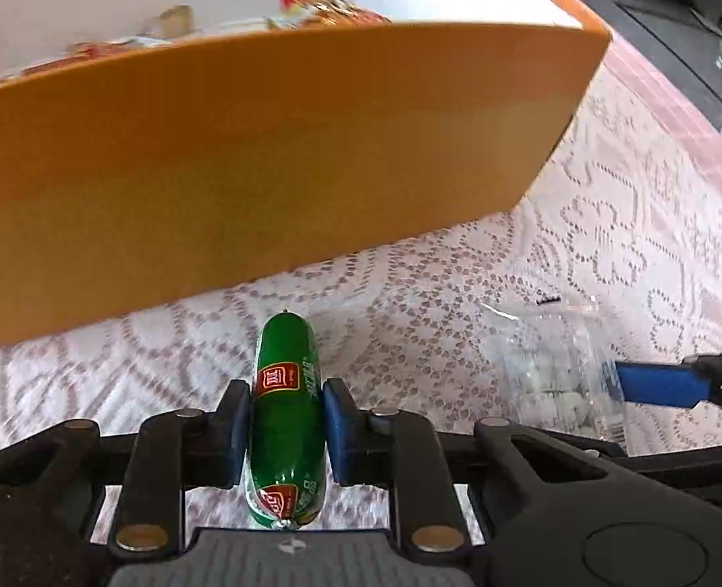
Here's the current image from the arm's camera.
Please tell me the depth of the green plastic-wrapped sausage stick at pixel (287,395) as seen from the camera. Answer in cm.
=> The depth is 13.5 centimeters.
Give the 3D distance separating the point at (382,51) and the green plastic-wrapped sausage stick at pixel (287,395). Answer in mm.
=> My estimate is 103 millimeters.
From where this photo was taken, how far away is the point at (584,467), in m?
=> It's roughly 0.083 meters from the lens.
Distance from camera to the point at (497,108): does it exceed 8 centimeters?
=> yes
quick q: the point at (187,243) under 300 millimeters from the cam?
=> yes
